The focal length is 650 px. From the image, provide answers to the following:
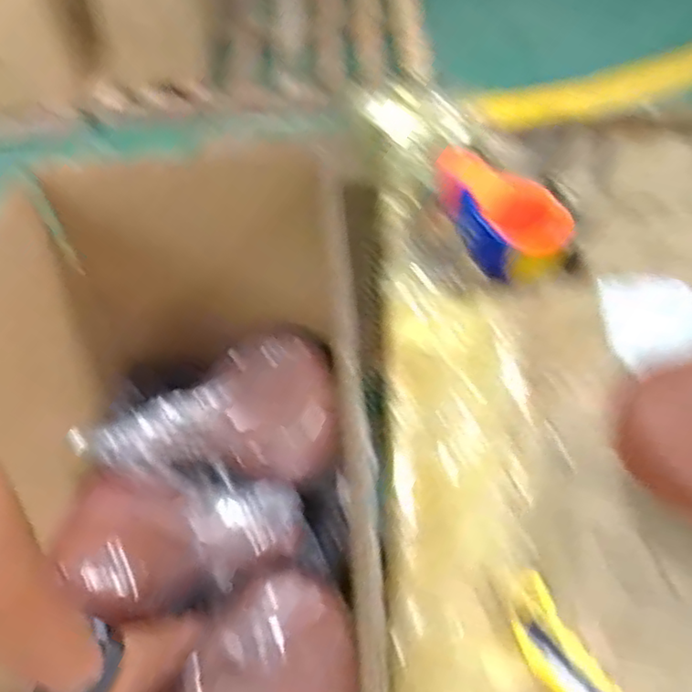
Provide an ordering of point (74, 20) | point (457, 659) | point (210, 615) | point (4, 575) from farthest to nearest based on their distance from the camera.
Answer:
point (74, 20), point (210, 615), point (457, 659), point (4, 575)

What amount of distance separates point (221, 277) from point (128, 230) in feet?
0.419

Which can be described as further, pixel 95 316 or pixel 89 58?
pixel 89 58

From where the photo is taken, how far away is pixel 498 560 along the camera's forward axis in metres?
0.537

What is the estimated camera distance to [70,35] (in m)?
1.921

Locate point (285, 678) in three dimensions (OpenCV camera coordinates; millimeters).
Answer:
(-56, 307, 597)

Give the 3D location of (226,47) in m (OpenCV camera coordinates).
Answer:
(-0.439, -1.101, 2.380)

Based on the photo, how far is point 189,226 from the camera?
78.4 cm

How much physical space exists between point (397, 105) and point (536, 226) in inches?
10.11

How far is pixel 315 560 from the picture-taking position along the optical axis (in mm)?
724

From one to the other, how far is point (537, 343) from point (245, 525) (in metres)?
0.356

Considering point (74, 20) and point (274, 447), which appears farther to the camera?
point (74, 20)

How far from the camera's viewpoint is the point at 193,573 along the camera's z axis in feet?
2.144

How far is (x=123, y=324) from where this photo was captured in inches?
33.15

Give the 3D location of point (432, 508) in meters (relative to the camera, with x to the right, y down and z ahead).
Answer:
(0.077, 0.145, 0.574)

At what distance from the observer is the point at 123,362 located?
2.792ft

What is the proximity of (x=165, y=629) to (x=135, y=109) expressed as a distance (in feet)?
6.152

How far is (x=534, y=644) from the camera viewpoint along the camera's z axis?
1.578 feet

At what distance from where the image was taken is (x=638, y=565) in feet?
1.712

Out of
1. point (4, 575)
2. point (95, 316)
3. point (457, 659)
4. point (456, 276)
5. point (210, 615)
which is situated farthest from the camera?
point (95, 316)

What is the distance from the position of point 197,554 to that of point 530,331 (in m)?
0.412

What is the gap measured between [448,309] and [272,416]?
0.786 feet

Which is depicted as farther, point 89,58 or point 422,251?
point 89,58
